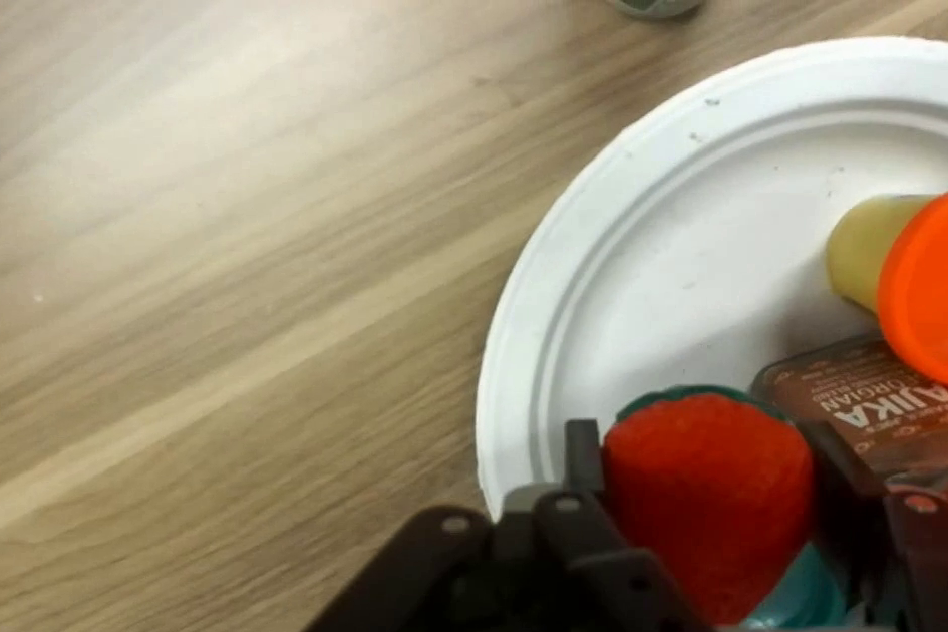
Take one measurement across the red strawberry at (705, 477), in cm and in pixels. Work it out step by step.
Real size ≈ 4.4 cm
Edges: (639, 409), (789, 565)
Size in pixels = sqrt((789 - 639)^2 + (565 - 409)^2) = 216 px
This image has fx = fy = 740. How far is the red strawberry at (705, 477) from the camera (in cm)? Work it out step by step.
Distance from the camera = focal length * real size / size in pixels = 740 * 4.4 / 216 = 15.1 cm
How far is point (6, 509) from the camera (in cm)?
24.4
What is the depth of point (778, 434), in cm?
15.2
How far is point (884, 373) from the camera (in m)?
0.202
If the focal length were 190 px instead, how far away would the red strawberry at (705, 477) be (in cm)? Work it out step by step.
Distance from the camera = focal length * real size / size in pixels = 190 * 4.4 / 216 = 3.9 cm
